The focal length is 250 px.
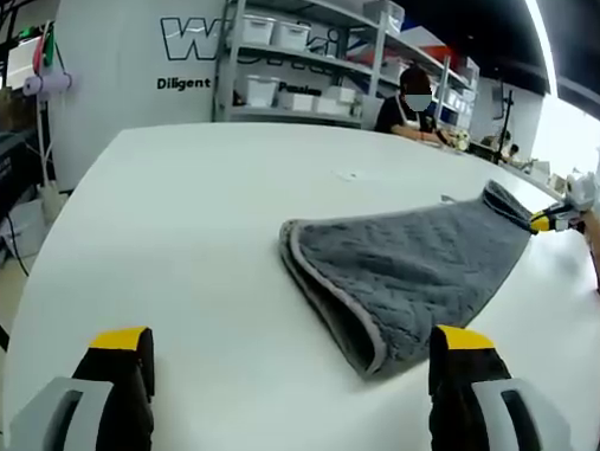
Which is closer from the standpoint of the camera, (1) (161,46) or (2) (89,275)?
(2) (89,275)

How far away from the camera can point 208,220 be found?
26.4 centimetres

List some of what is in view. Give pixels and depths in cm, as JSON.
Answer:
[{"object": "white table", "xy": [179, 245], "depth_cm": 21.8}, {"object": "seated person", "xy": [410, 110], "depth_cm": 153.6}, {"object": "grey towel", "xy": [410, 269], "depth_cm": 19.4}]

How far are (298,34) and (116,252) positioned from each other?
2.270m

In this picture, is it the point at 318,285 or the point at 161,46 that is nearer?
the point at 318,285

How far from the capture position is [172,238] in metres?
0.225

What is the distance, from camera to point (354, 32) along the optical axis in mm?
2448

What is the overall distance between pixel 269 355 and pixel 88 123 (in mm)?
2577

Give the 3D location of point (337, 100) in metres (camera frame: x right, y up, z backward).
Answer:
(0.402, 1.294, -2.351)

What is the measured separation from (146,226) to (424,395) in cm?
29.2

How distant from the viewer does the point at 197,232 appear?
24.0cm

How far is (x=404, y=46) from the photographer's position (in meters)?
2.455

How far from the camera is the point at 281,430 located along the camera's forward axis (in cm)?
9.9

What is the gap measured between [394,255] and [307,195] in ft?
0.588

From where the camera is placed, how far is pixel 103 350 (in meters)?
0.067

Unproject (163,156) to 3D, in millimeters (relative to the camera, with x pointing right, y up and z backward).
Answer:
(-274, 138, -440)

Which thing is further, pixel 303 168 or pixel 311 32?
pixel 311 32

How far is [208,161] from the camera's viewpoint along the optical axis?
1.432ft
